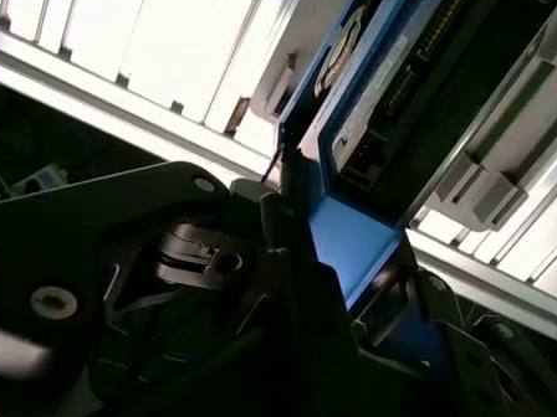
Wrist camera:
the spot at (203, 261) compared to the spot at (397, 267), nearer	the spot at (203, 261)
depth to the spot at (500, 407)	8.2 cm
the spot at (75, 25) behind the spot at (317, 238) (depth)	20.5 cm
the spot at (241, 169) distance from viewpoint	37.0 cm
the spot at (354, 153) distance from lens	12.1 cm
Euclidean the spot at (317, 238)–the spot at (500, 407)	5.7 cm
